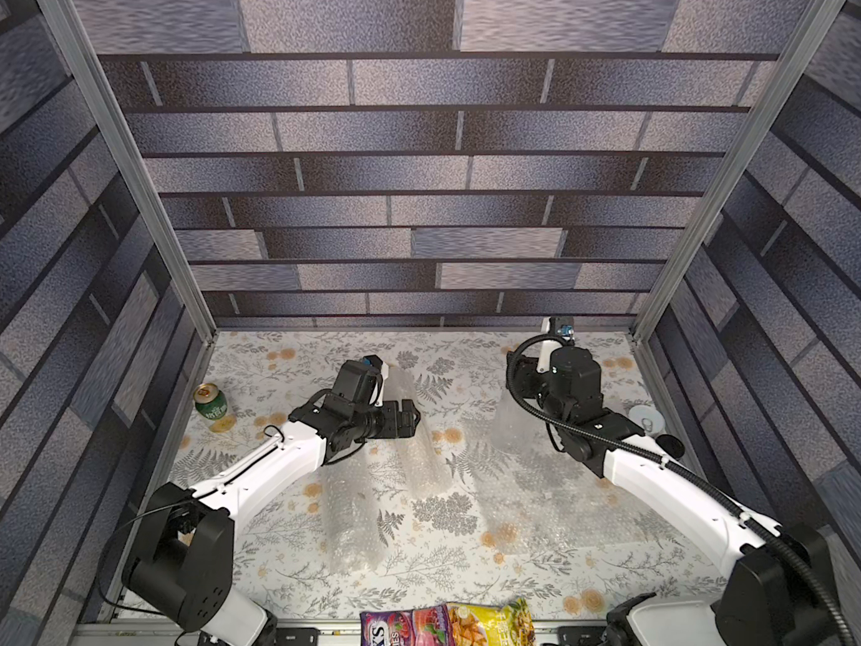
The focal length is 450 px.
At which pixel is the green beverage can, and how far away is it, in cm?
(211, 402), 95.4 cm
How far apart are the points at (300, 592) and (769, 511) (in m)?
0.875
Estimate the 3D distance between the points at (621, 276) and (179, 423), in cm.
116.7
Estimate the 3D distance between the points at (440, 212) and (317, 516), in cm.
70.7
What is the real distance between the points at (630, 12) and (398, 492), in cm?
94.2
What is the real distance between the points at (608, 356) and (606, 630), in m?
0.699
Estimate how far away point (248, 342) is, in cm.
121.5
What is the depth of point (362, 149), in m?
0.905
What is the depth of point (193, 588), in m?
0.436
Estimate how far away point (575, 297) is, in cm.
120.4
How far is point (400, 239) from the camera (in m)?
1.068
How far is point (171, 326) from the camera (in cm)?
109.4
